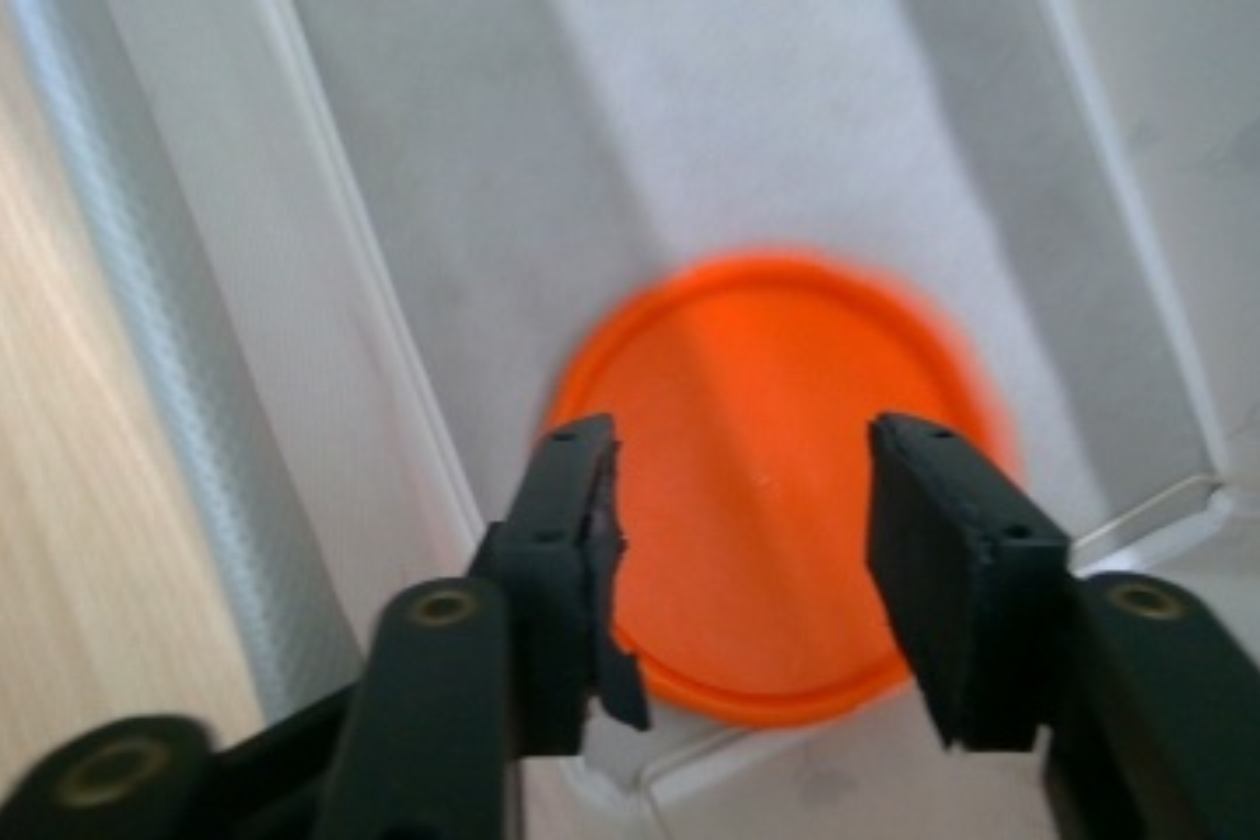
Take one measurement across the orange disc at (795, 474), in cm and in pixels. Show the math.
Real size ≈ 15.9 cm
Endpoints: (728, 256), (865, 698)
Size in pixels = √((865 − 728)² + (698 − 256)²) = 463 px
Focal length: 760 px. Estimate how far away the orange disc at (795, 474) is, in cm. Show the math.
Distance from the camera = focal length × real size ÷ size in pixels = 760 × 15.9 ÷ 463 = 26.1 cm
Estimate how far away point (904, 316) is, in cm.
26.8
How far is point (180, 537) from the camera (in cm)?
23.4
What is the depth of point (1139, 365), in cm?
28.9
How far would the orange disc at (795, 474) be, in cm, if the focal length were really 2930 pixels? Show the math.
Distance from the camera = focal length × real size ÷ size in pixels = 2930 × 15.9 ÷ 463 = 100.6 cm
